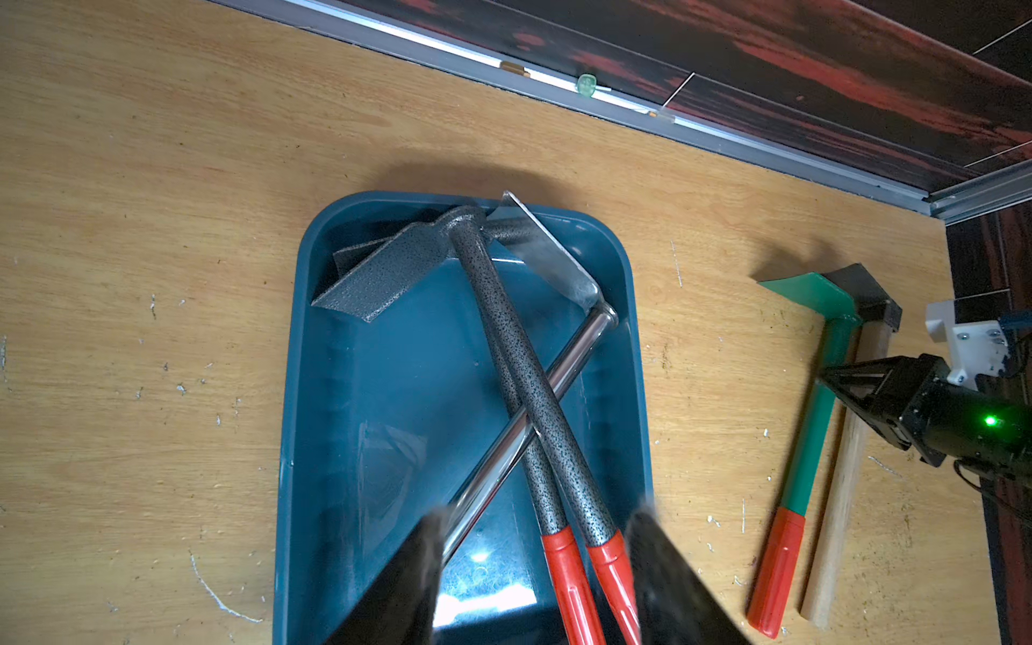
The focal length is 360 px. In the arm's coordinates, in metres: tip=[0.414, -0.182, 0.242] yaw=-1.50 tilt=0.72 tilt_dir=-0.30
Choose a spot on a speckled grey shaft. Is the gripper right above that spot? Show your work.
Speckled grey shaft: at (539, 399)
Going straight down, the gripper lands at: (444, 440)
Gap right in the image ≈ 0.054 m
Gap up in the image ≈ 0.032 m
Image right, in the arm's axes = (cos(yaw), sin(yaw)) = (cos(-1.50), sin(-1.50)) = (0.071, -0.997)
Image up, in the arm's axes = (-sin(yaw), cos(yaw)) = (0.997, 0.071)
Move = gap right × image right + gap up × image up = 0.054 × (0.071, -0.997) + 0.032 × (0.997, 0.071) = (0.036, -0.052) m
Target = tip + move = (0.414, -0.182) + (0.036, -0.052) = (0.450, -0.234) m
Distance to move = √(0.036² + (-0.052)²) = 0.063 m
Lined up (within 0.02 m)? 0.063 ≥ 0.02, so no
